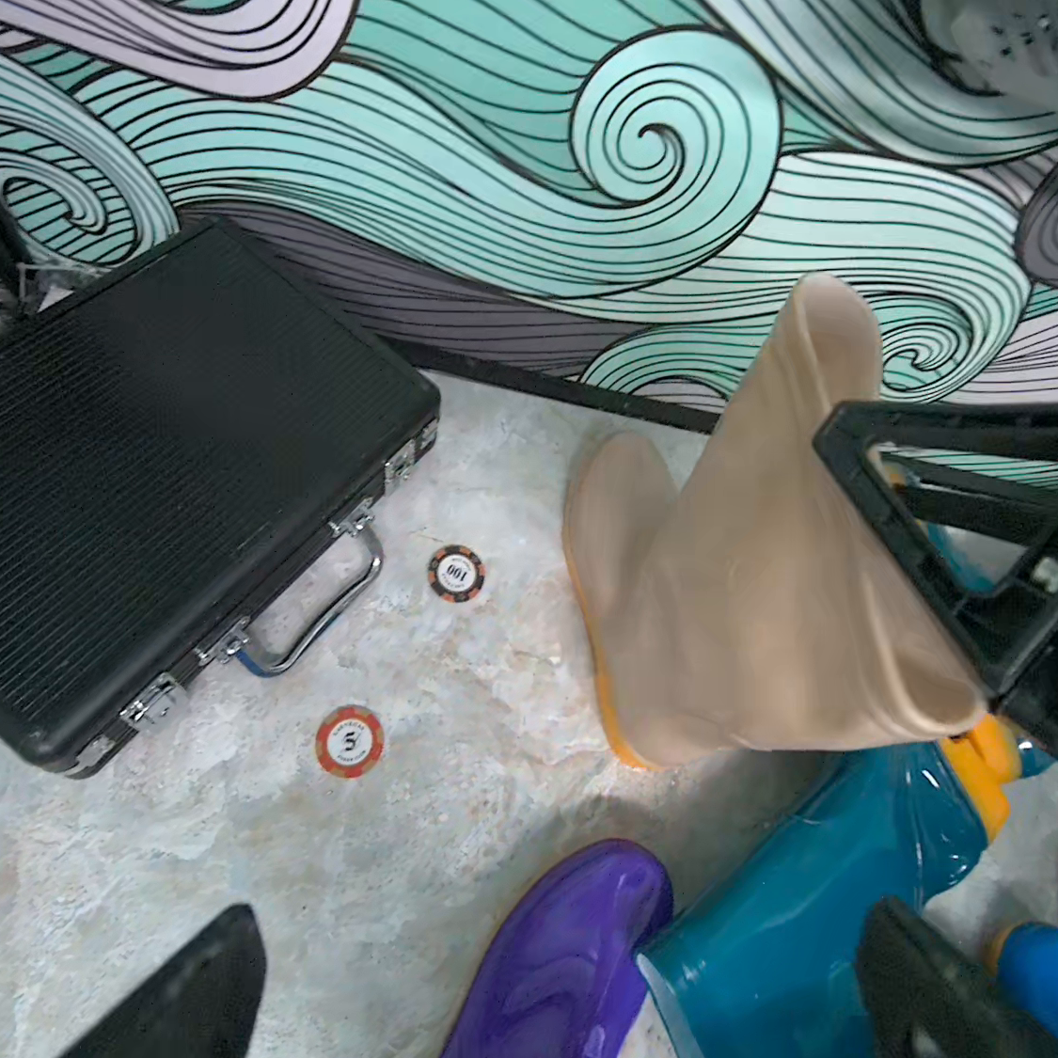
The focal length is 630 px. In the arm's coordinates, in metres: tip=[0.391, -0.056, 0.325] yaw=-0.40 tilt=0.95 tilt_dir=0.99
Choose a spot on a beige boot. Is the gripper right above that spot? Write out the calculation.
Beige boot: at (765, 637)
Where the gripper would land: (427, 900)
Offset right in the image ≈ 0.113 m
Offset up in the image ≈ 0.090 m
Image right, in the arm's axes = (cos(yaw), sin(yaw)) = (cos(-0.40), sin(-0.40)) = (0.921, -0.389)
Image up, in the arm's axes = (-sin(yaw), cos(yaw)) = (0.389, 0.921)
Move = offset right × image right + offset up × image up = 0.113 × (0.921, -0.389) + 0.090 × (0.389, 0.921) = (0.139, 0.039) m
New position = tip + move = (0.391, -0.056) + (0.139, 0.039) = (0.530, -0.017) m
Distance to move = √(0.139² + 0.039²) = 0.144 m
Lined up (within 0.02 m)? 0.144 ≥ 0.02, so no
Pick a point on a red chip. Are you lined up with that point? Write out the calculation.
Red chip: at (352, 739)
Where the gripper would land: (427, 900)
Offset right in the image ≈ -0.054 m
Offset up in the image ≈ 0.084 m
Image right, in the arm's axes = (cos(yaw), sin(yaw)) = (cos(-0.40), sin(-0.40)) = (0.921, -0.389)
Image up, in the arm's axes = (-sin(yaw), cos(yaw)) = (0.389, 0.921)
Move = offset right × image right + offset up × image up = -0.054 × (0.921, -0.389) + 0.084 × (0.389, 0.921) = (-0.017, 0.098) m
New position = tip + move = (0.391, -0.056) + (-0.017, 0.098) = (0.374, 0.042) m
Distance to move = √((-0.017)² + 0.098²) = 0.099 m
Lined up (within 0.02 m)? 0.099 ≥ 0.02, so no
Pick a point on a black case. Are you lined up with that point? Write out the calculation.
Black case: at (57, 515)
Where the gripper would land: (427, 900)
Offset right in the image ≈ -0.219 m
Offset up in the image ≈ 0.176 m
Image right, in the arm's axes = (cos(yaw), sin(yaw)) = (cos(-0.40), sin(-0.40)) = (0.921, -0.389)
Image up, in the arm's axes = (-sin(yaw), cos(yaw)) = (0.389, 0.921)
Move = offset right × image right + offset up × image up = -0.219 × (0.921, -0.389) + 0.176 × (0.389, 0.921) = (-0.133, 0.247) m
New position = tip + move = (0.391, -0.056) + (-0.133, 0.247) = (0.258, 0.191) m
Distance to move = √((-0.133)² + 0.247²) = 0.281 m
Lined up (within 0.02 m)? 0.281 ≥ 0.02, so no
